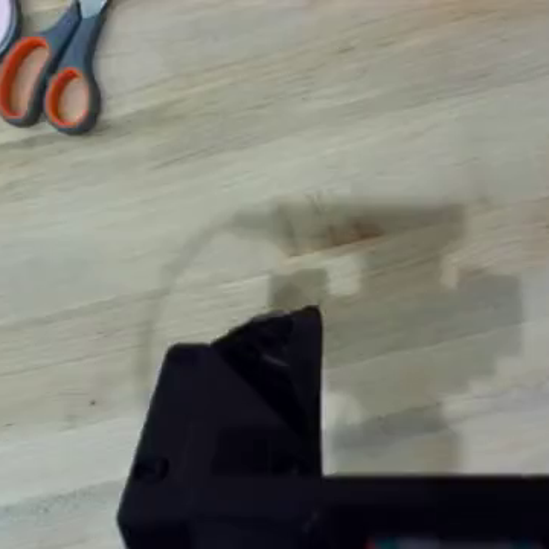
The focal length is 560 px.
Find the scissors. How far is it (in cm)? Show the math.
Pixel: (67, 43)
Opposite edges: (3, 61), (92, 67)
Apparent size = √((92 − 3)² + (67 − 61)²) = 89 px
Physical size ≈ 6.6 cm
Depth = focal length × physical size / apparent size = 560 × 6.6 / 89 = 41.5 cm
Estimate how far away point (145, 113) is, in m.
0.433
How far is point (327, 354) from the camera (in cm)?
43.5
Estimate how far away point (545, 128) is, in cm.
43.1
